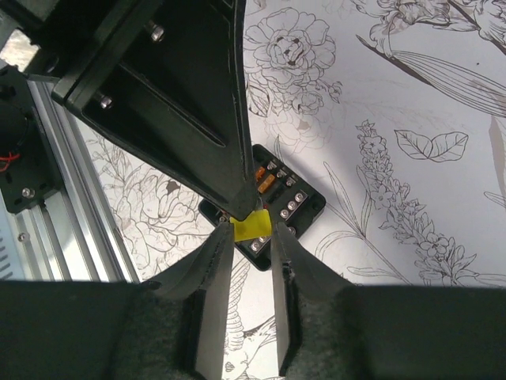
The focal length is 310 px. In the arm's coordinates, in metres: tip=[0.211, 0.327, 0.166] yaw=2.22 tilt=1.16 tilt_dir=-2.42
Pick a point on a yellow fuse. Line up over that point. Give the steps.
Yellow fuse: pixel (255, 226)
Going straight down, the gripper lands at: (243, 229)
Gap right in the image ≈ 0.006 m
Gap up in the image ≈ 0.001 m
Image right, in the arm's axes = (cos(yaw), sin(yaw)) = (cos(2.22), sin(2.22)) = (-0.605, 0.797)
Image up, in the arm's axes = (-sin(yaw), cos(yaw)) = (-0.797, -0.605)
Move = gap right × image right + gap up × image up = 0.006 × (-0.605, 0.797) + 0.001 × (-0.797, -0.605) = (-0.004, 0.004) m
New position = tip + move = (0.211, 0.327) + (-0.004, 0.004) = (0.207, 0.331) m
Distance to move = √((-0.004)² + 0.004²) = 0.006 m
Lined up to begin with (within 0.02 m)? 0.006 < 0.02, so yes
